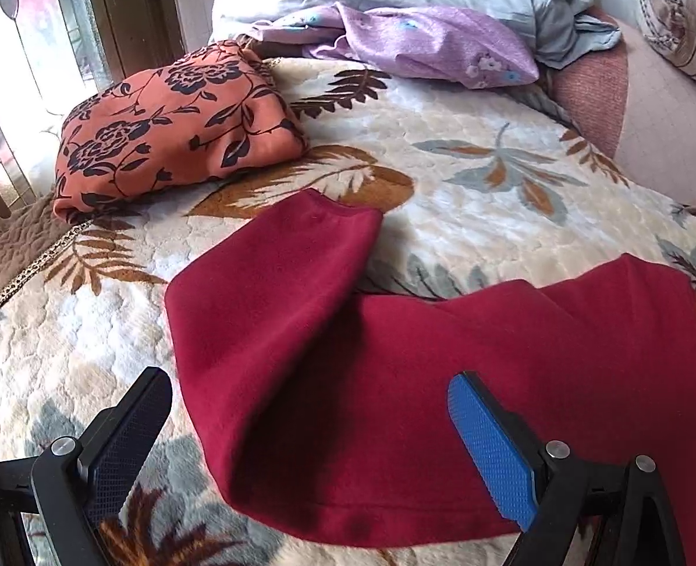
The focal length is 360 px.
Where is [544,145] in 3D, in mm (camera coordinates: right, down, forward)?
(225, -151, 340)

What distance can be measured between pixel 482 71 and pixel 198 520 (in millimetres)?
452

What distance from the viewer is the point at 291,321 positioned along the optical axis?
17.1 cm

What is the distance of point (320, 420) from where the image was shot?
0.507 feet

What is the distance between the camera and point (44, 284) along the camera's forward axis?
0.201 metres

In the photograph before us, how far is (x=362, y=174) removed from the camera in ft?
0.929

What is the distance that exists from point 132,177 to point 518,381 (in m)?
0.283

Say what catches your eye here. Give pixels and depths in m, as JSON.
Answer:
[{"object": "purple garment", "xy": [430, 41], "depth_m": 0.310}, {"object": "orange floral folded cloth", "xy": [174, 126], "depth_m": 0.244}]

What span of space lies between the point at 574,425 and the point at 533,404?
27mm

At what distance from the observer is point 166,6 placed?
591 millimetres

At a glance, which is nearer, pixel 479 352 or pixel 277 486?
pixel 277 486

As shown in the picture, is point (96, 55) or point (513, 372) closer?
point (513, 372)

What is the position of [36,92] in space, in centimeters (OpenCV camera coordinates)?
(-59.1, -37.6, 42.0)

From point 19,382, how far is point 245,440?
17.0 cm

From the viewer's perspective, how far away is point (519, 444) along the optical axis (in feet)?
0.252

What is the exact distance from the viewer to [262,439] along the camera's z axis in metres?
0.142

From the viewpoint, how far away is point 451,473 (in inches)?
5.36

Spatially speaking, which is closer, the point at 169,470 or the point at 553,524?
the point at 553,524
